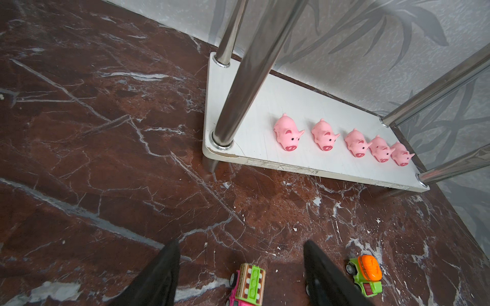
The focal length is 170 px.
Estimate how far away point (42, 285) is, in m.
0.142
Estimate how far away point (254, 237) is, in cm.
23.3
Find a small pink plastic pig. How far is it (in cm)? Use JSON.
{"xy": [288, 135], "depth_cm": 23.2}
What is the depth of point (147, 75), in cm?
30.2
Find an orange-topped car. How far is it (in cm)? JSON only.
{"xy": [363, 267], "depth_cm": 24.5}
